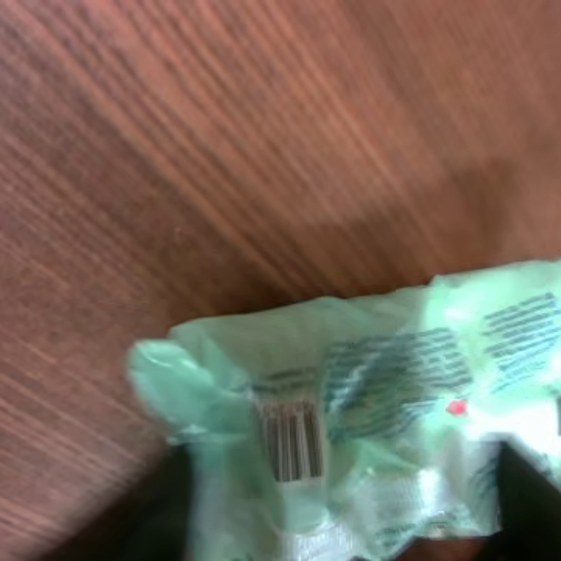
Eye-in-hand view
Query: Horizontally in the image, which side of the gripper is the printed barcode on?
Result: Left.
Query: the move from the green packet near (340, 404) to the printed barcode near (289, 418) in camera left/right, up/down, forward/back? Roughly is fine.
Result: 1 cm to the left, 0 cm down and 0 cm back.
